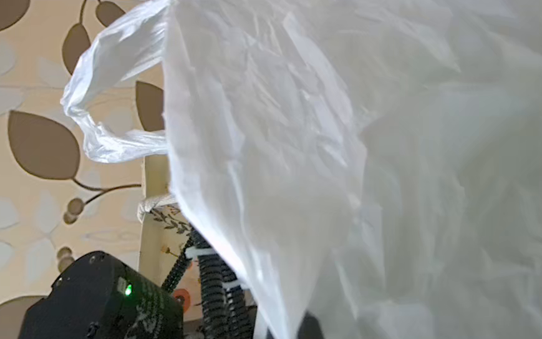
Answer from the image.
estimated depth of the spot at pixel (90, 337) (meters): 0.209
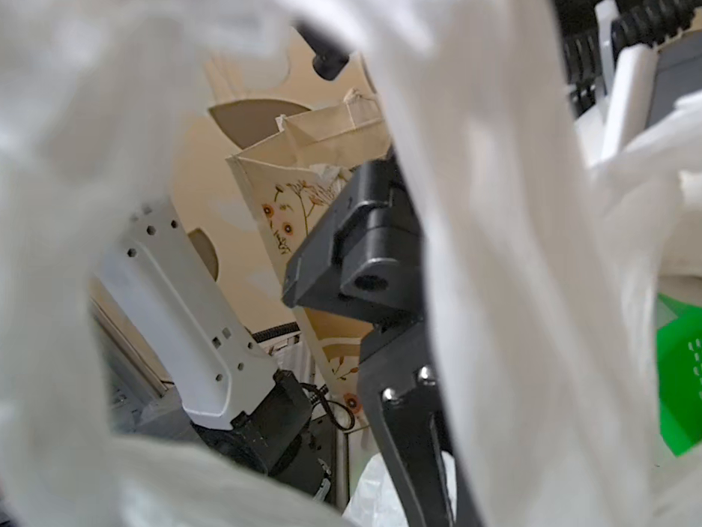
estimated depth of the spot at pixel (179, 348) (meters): 0.420
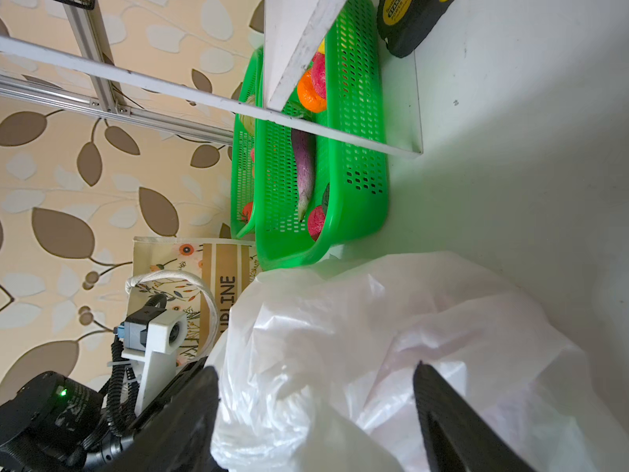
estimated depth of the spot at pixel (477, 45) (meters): 0.217
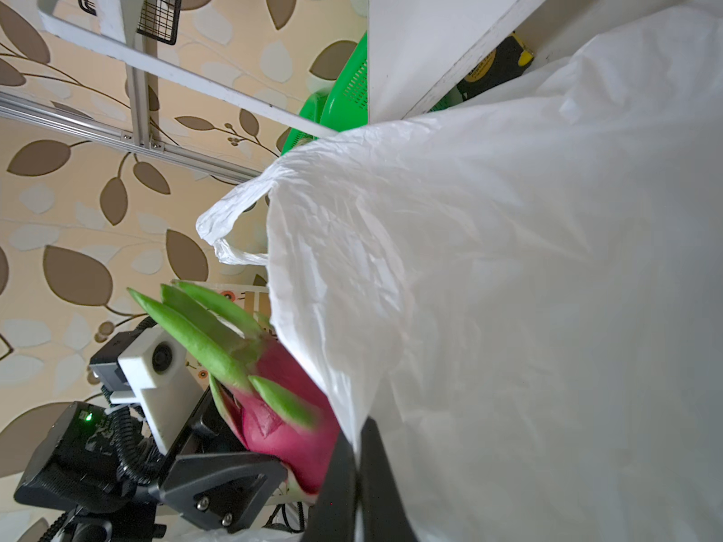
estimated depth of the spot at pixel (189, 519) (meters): 0.200
